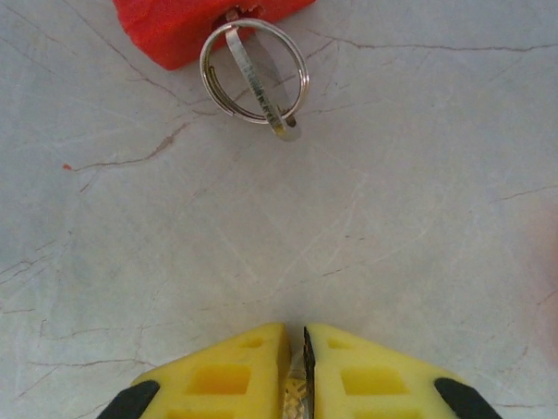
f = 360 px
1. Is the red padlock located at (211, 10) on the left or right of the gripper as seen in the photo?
Left, that's it.
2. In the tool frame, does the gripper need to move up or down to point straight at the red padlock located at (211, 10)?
Go up.
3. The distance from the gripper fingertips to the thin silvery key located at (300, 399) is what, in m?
Close to 0.015 metres.
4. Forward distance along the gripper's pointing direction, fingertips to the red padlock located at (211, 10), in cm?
Close to 0.6 centimetres.
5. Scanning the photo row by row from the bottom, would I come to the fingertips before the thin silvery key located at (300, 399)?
No.
